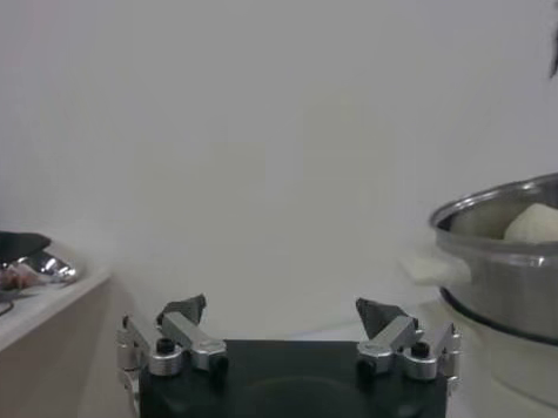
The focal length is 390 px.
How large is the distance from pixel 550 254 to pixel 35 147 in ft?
2.417

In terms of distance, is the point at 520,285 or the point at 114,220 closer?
the point at 520,285

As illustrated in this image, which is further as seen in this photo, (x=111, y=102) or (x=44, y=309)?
(x=111, y=102)

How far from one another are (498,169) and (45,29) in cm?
79.8

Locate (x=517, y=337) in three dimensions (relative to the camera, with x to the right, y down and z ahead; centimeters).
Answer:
(17.1, 9.2, 28.1)

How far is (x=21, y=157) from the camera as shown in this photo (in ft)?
2.169

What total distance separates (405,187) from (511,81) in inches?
9.32

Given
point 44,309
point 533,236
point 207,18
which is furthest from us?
point 207,18

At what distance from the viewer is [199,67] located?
25.32 inches

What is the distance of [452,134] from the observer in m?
0.645

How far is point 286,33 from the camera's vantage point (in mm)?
637

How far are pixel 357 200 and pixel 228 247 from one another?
233 mm

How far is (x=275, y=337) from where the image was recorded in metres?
0.674

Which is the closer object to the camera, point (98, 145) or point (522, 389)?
point (522, 389)

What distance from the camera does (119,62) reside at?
0.645m

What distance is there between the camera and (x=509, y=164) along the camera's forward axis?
25.57 inches

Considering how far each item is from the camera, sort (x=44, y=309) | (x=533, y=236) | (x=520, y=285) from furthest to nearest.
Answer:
1. (x=44, y=309)
2. (x=533, y=236)
3. (x=520, y=285)

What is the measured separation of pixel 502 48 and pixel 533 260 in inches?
19.95

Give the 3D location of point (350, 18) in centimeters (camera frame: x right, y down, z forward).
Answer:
(11.5, -30.9, 63.4)

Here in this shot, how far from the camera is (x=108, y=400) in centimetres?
69.6

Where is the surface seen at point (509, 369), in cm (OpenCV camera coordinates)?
(18.0, 12.6, 30.6)

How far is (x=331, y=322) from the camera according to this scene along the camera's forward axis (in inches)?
26.47

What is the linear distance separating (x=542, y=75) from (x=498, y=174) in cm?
16.8
